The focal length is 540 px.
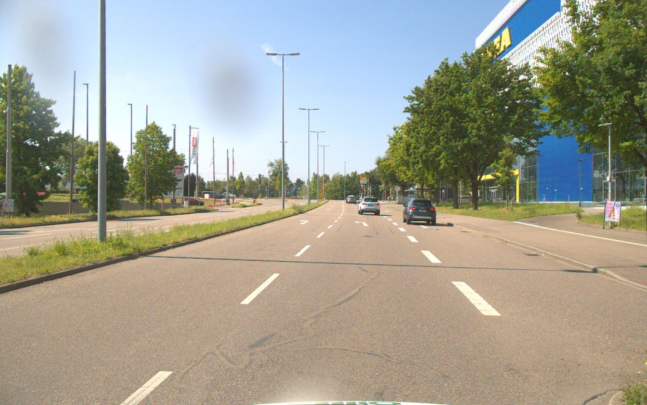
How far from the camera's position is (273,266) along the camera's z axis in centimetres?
1162

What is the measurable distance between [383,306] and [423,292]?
1.48m

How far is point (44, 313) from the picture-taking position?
6815 millimetres

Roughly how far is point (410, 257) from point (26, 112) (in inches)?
1323

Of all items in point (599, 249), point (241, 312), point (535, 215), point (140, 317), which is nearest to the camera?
point (140, 317)

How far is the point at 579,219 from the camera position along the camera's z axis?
2965 cm

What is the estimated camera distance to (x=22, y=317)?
6549 millimetres

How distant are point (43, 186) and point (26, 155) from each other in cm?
263

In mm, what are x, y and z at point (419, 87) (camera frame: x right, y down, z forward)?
(9423, -11109, 56779)

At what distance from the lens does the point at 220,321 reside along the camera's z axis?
21.9ft

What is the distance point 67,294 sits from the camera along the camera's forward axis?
8012 mm

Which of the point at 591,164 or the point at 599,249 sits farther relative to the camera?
the point at 591,164

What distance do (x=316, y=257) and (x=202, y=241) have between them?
4851 mm

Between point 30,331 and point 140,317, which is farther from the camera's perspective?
point 140,317

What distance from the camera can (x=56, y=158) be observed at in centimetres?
3940

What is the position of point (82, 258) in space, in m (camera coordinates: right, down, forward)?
(-4.85, 1.11, 10.71)

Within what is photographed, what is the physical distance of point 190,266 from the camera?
1123 cm

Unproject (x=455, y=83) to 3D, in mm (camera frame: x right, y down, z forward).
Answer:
(11994, -10401, 51575)

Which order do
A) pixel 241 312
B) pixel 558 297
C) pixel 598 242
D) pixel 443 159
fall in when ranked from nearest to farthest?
pixel 241 312, pixel 558 297, pixel 598 242, pixel 443 159

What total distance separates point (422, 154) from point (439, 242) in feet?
139

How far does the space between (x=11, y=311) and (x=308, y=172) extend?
209 feet

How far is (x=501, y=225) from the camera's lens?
27.5 metres

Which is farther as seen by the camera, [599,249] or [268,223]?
[268,223]
